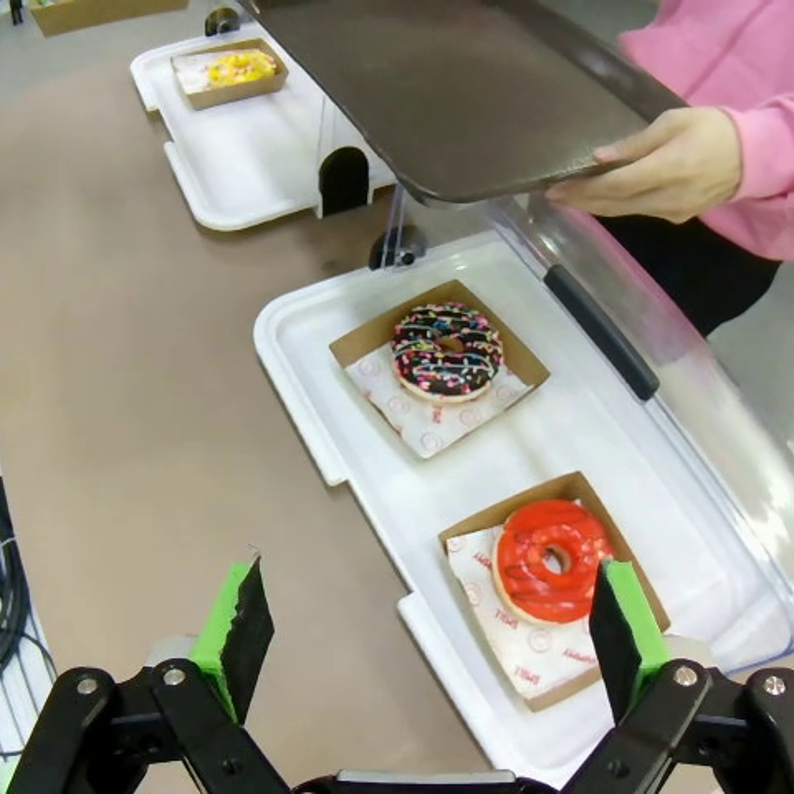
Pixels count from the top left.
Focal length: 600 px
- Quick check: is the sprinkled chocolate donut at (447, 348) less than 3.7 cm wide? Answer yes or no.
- no
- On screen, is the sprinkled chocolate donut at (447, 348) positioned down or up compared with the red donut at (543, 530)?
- up
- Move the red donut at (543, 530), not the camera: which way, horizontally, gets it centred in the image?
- left
